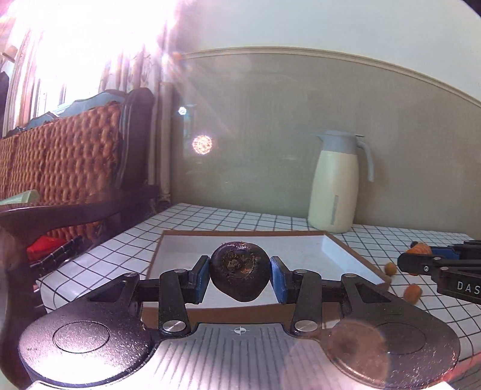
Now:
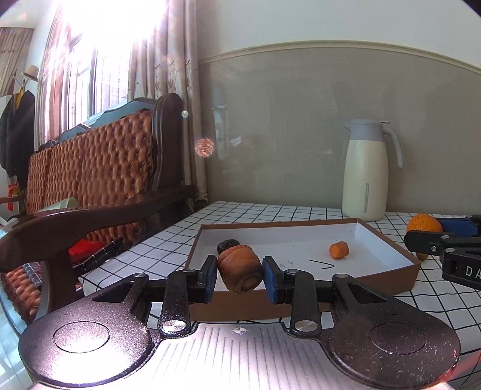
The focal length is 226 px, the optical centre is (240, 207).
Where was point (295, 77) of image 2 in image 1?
[271, 82]
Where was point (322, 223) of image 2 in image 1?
[288, 235]
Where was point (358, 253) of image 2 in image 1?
[325, 266]
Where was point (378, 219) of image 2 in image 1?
[345, 231]
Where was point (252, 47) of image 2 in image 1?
[232, 48]
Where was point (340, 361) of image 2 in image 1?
on the gripper
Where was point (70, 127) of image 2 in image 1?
[39, 114]
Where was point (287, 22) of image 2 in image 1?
[272, 26]
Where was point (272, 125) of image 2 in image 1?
[242, 129]
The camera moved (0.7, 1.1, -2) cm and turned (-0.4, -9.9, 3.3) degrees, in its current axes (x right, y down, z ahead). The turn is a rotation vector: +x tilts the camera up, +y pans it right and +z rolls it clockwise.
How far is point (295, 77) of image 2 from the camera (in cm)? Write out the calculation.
In image 1: (271, 82)
Lens distortion: too large to triangulate
Estimated depth: about 63.9 cm
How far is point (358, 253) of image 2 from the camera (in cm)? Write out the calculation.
In image 1: (325, 266)
Lens distortion: too large to triangulate
Estimated depth: about 37.8 cm
